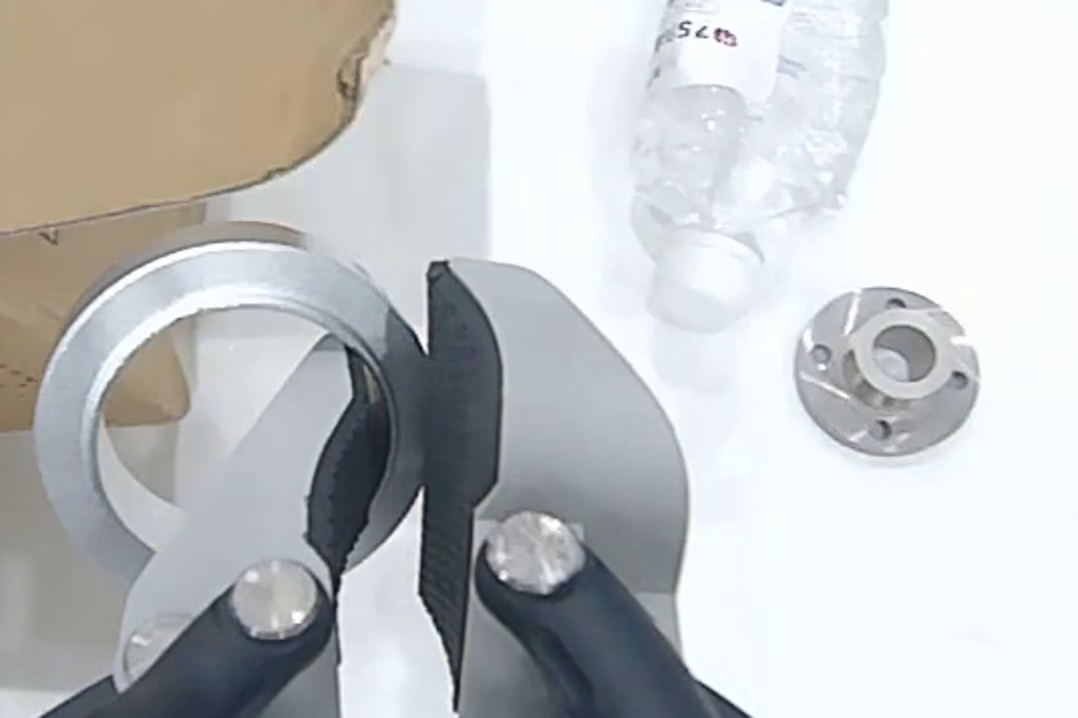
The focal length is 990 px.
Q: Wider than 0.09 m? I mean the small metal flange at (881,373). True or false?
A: false
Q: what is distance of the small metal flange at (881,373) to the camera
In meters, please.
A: About 0.309 m.
